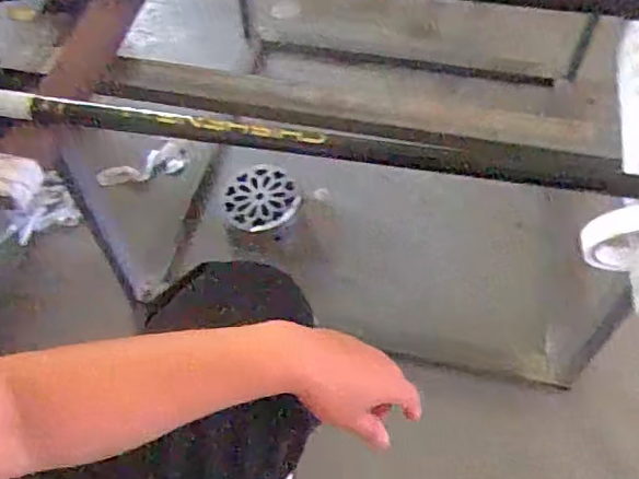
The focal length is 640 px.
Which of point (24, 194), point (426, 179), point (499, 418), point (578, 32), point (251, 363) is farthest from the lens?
point (578, 32)

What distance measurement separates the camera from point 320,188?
1.128 meters

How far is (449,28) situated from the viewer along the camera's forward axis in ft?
4.518

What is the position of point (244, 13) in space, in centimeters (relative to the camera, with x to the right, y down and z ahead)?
(-15.8, -47.7, 136.1)

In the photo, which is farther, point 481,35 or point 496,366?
point 481,35

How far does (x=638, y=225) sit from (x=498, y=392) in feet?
1.717

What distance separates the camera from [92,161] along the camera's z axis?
1.172 meters

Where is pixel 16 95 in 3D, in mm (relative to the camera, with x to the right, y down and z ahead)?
(-257, -122, 549)

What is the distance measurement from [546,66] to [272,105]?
0.911 meters

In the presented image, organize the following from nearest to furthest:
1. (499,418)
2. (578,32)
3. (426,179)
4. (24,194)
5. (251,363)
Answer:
(251,363) < (24,194) < (499,418) < (426,179) < (578,32)

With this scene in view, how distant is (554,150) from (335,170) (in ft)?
1.892

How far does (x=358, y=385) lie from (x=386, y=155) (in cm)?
18.3

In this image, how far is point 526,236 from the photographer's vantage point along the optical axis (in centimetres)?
108.3

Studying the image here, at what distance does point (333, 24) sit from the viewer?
4.571ft

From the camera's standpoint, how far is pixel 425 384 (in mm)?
959

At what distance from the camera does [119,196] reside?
1.176m

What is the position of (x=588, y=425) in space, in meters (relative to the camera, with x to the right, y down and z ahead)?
(0.382, 0.265, 0.916)

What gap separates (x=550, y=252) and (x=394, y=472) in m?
0.439

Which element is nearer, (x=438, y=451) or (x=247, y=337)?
(x=247, y=337)

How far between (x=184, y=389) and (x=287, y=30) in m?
1.054

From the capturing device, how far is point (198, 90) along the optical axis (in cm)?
61.6

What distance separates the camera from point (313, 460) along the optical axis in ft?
3.221
